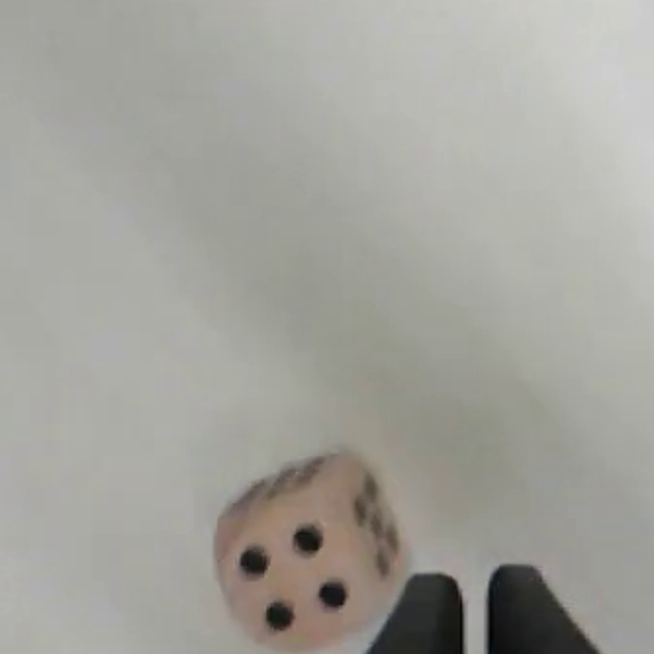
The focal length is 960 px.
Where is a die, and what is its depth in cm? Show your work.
Location: (312, 555)
Edges: (224, 593), (393, 516)
Size in the image = √((393 - 224)² + (593 - 516)²) = 186 px
Actual size ≈ 3.8 cm
Depth = focal length · actual size / size in the image = 960 · 3.8 / 186 = 19.6 cm
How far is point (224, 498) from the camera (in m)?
0.21
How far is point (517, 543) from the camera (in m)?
0.20
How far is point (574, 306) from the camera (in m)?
0.19
